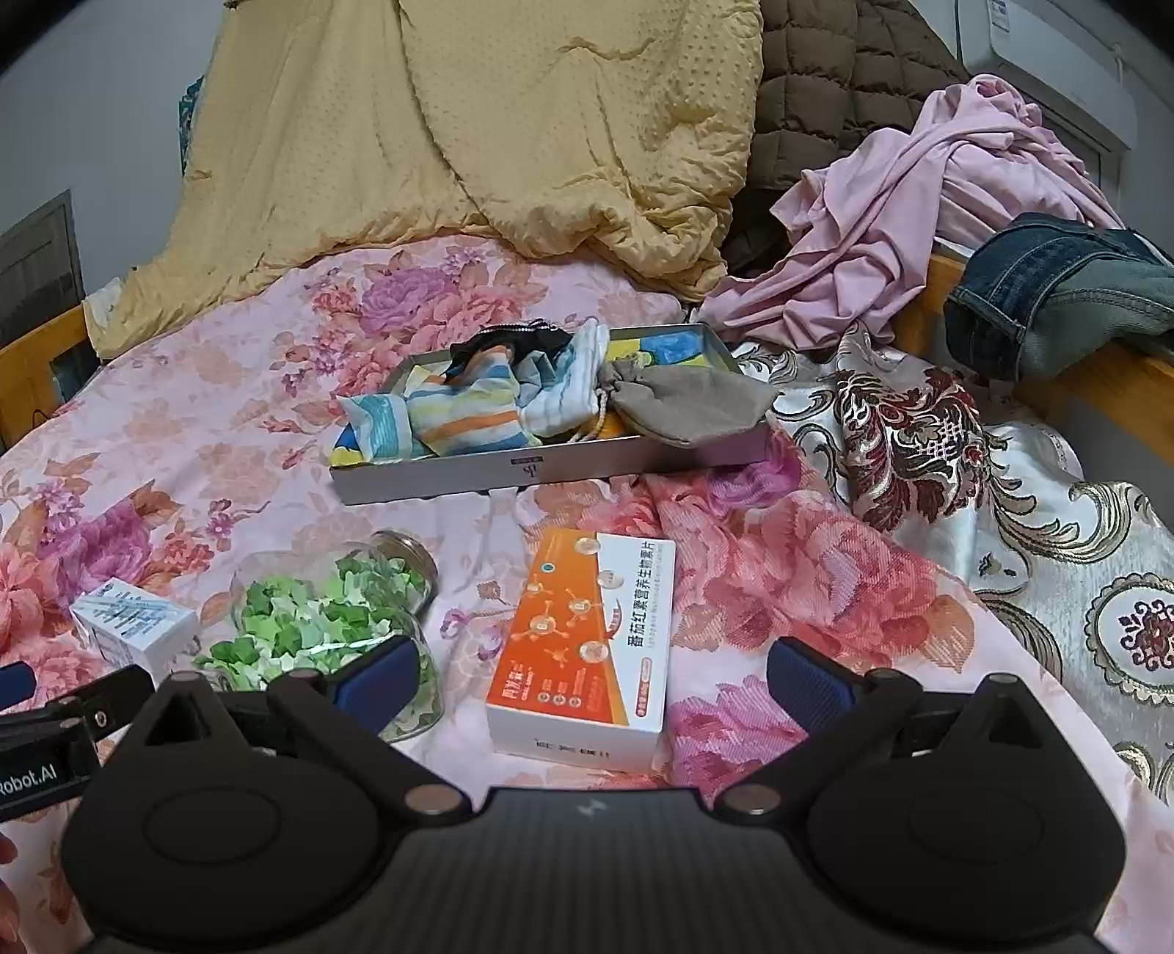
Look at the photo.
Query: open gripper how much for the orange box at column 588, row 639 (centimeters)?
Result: 7.5
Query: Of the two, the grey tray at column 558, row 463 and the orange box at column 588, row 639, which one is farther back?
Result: grey tray
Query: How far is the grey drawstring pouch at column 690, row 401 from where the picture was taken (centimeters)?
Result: 39.6
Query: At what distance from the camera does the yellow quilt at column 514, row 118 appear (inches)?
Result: 29.5
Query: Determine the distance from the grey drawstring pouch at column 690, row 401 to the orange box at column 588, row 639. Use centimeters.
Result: 21.7
